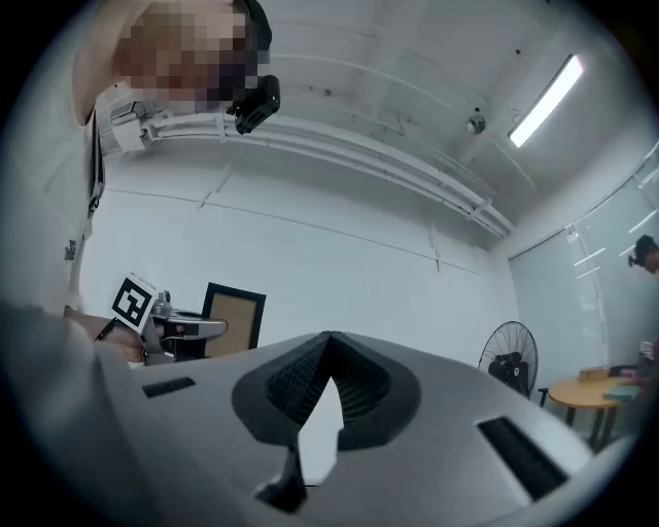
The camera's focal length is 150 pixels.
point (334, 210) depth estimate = 1.46 m.
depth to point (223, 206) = 1.23 m.
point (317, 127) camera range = 1.06 m.
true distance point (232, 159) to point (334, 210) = 1.40 m.
